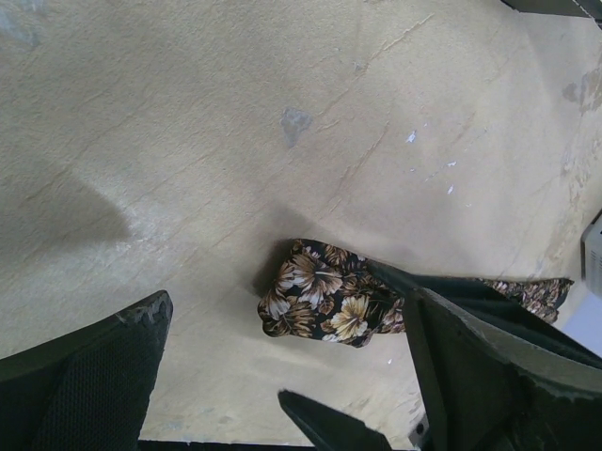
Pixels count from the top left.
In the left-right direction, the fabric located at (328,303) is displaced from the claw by 0.014 meters to the right.
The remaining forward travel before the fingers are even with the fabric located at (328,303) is 0.027 meters.
